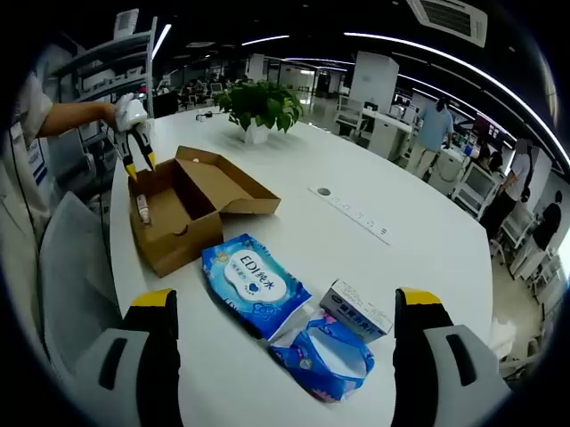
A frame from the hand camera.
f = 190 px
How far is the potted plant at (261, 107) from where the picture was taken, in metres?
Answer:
Somewhere near 0.665 m.
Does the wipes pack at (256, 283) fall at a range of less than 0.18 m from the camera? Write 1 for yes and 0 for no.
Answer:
0
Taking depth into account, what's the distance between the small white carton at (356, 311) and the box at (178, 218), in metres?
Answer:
That's roughly 0.420 m.
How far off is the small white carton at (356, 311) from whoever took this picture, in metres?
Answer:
Depth: 0.227 m.
